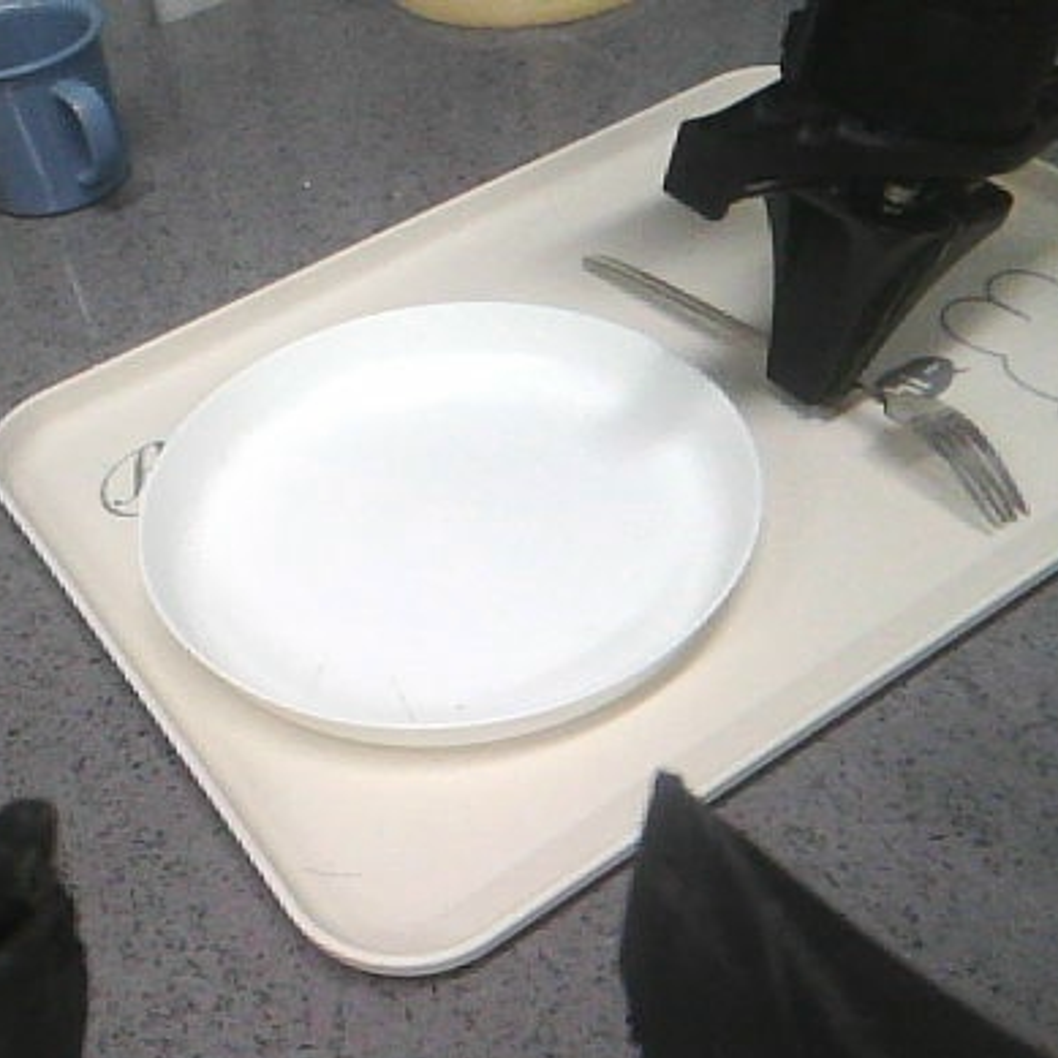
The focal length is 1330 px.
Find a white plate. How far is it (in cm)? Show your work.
Pixel: (444, 523)
Endpoints: (143, 541), (759, 507)
Size in the image = sqrt((759 - 143)**2 + (541 - 507)**2) = 617 px
Physical size ~ 17.9 cm
Distance = focal length * physical size / size in the image = 1330 * 17.9 / 617 = 38.6 cm
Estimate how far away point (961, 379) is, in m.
0.423
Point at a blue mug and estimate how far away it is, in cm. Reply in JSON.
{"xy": [20, 66], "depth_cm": 57.7}
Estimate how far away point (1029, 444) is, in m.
0.399
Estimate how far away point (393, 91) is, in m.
0.617
